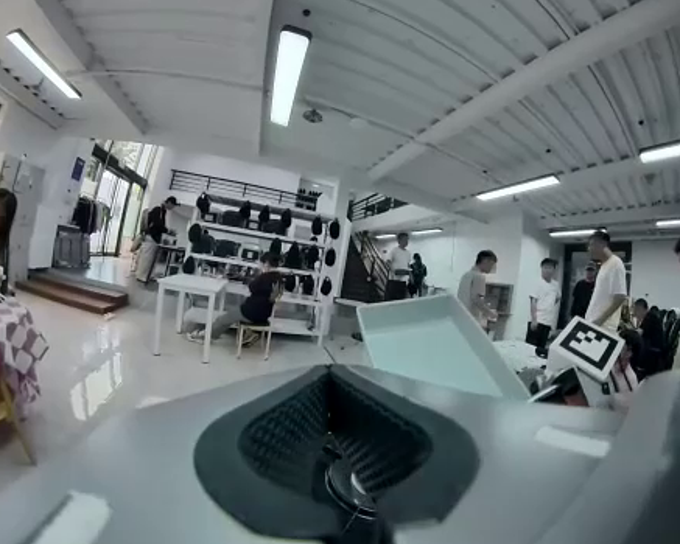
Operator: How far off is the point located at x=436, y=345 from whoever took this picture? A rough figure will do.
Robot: 0.3 metres
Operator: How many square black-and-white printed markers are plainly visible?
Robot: One
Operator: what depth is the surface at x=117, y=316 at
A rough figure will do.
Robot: 2.5 metres
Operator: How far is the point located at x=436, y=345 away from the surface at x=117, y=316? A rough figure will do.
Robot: 3.9 metres
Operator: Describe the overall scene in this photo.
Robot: A wide-angle view shows a bright indoor space with white walls, a shiny floor and a ribbed ceiling with long lights. Several people are standing or sitting around, with shelving and a staircase in the background. A dark textured gripper is at the bottom of the view, near a pale tilted tray-like object.
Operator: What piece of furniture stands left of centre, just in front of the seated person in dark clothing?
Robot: A white table
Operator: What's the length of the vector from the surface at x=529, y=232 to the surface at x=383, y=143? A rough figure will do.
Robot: 3.8 metres
